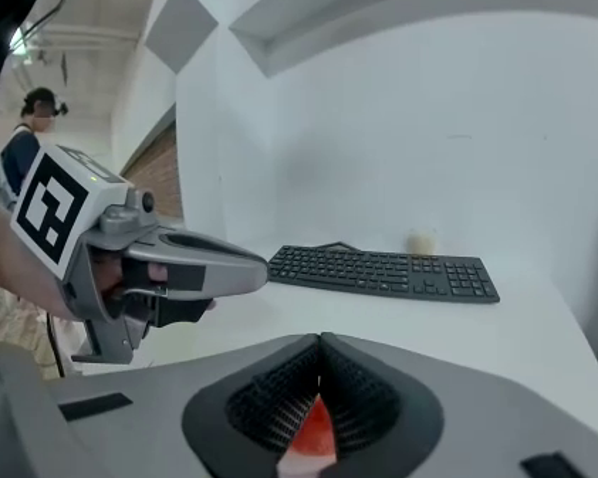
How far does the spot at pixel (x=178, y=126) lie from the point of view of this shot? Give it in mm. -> around 810mm
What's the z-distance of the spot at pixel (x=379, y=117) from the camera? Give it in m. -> around 0.453m
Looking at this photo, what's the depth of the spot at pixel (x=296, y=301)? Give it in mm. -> around 368mm
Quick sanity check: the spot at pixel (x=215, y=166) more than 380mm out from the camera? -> yes
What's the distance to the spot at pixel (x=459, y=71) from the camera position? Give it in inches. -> around 12.0in
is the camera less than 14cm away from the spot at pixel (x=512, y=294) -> no
